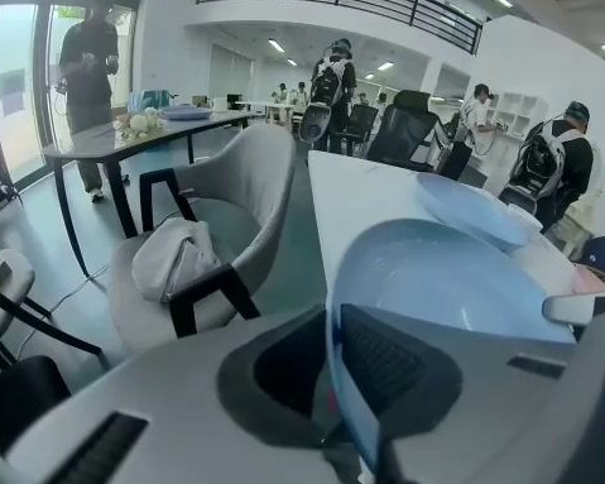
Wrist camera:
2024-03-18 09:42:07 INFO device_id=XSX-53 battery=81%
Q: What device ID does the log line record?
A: XSX-53
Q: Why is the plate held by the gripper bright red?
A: The plate in the gripper isn't red; it is light blue.
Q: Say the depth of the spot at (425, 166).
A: 285.3 centimeters.
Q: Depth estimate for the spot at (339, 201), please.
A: 26.0 centimeters.
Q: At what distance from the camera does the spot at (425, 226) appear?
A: 12.9 centimeters.
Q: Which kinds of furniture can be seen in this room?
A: Chairs, tables and white shelves
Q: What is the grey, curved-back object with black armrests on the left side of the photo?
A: A chair
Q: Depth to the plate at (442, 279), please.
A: 12.9 centimeters.
